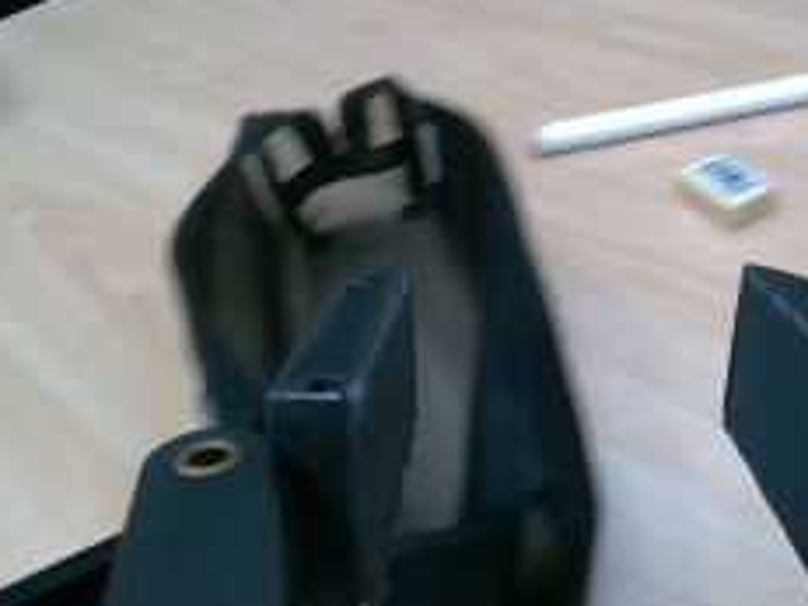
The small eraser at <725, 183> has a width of 3 centimetres.
